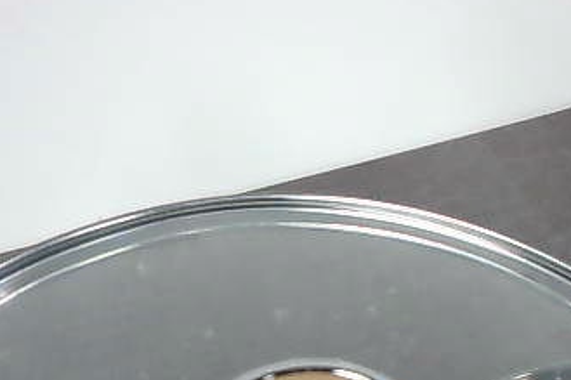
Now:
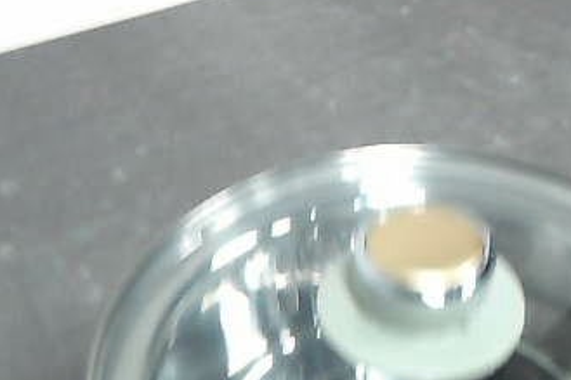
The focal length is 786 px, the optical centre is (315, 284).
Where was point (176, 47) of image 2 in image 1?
[430, 186]
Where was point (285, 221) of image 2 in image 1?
out of view
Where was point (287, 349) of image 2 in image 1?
out of view
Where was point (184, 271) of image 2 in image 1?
out of view
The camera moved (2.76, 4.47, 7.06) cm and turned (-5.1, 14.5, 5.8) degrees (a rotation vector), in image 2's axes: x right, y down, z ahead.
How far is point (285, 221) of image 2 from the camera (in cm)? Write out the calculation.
Match in image 1: out of view, so can't triangulate
Estimated depth ~ 35.3 cm
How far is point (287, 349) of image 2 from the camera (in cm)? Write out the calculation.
Match in image 1: out of view, so can't triangulate
Estimated depth ~ 37.3 cm
